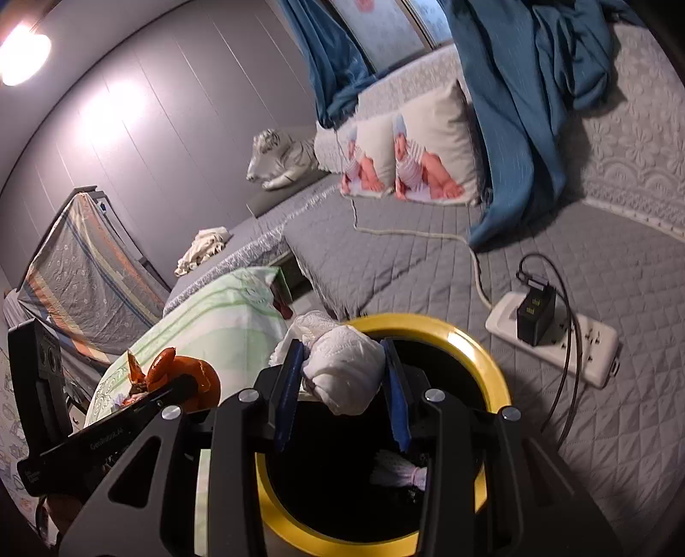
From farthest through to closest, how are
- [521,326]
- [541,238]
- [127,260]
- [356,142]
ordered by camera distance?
[127,260], [356,142], [541,238], [521,326]

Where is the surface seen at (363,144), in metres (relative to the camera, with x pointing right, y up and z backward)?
(0.091, 0.595, -1.058)

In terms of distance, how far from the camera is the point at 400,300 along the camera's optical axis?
488mm

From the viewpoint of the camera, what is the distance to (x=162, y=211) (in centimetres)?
192.2

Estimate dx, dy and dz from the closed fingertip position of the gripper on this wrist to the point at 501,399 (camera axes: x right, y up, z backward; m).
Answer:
(0.130, -0.063, -0.043)

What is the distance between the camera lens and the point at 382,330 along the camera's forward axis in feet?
1.004

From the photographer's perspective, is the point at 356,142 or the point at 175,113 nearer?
the point at 356,142

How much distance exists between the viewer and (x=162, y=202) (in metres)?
1.897

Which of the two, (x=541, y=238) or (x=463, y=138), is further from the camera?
(x=463, y=138)

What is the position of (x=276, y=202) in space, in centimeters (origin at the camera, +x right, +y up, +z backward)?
(-52.6, 60.4, -199.8)

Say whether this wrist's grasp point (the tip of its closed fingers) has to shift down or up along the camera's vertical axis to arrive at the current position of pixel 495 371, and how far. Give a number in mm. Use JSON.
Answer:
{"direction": "down", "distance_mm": 45}

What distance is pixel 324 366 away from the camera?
0.101 m

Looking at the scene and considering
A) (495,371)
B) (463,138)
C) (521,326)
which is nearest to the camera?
(495,371)

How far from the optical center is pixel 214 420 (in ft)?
0.203

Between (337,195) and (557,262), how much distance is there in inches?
44.98

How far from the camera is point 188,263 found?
5.712 feet

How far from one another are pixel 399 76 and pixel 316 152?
125.0cm

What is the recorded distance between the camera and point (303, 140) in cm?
201.7

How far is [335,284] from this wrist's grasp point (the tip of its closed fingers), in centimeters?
53.5

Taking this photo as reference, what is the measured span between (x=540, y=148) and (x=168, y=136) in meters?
2.571

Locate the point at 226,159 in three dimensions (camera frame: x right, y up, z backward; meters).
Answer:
(-1.027, 1.053, -1.991)

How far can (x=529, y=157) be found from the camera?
1.463 ft

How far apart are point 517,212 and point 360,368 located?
508 millimetres

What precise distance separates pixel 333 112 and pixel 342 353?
1747 millimetres

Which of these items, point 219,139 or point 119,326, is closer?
point 119,326

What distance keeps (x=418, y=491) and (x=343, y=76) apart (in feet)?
6.724

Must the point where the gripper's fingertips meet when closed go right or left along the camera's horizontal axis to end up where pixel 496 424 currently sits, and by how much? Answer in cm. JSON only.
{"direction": "right", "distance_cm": 4.6}
